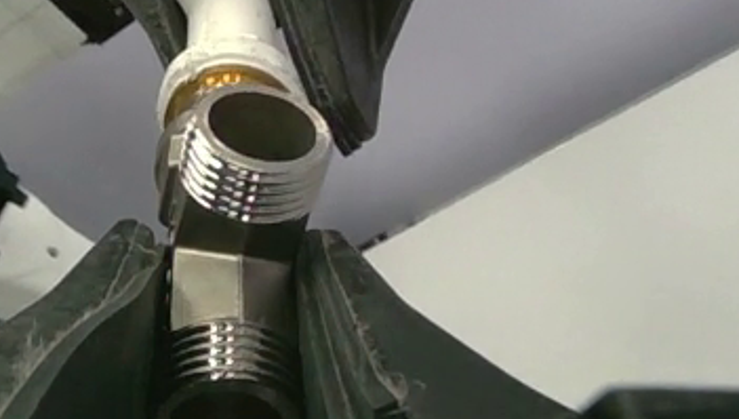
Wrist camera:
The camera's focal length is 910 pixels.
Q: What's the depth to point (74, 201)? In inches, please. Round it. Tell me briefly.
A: Somewhere near 32 in.
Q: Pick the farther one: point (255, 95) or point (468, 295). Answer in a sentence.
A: The farther one is point (468, 295).
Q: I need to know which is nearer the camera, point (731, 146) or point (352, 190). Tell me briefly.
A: Looks like point (731, 146).
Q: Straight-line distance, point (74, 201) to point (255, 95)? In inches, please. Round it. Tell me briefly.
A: ~28 in
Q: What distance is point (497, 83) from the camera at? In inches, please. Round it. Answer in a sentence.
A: It's about 33 in away.
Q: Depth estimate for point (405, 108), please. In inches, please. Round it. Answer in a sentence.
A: Its depth is about 33 in.
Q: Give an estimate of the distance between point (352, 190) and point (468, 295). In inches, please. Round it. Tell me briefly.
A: roughly 7 in
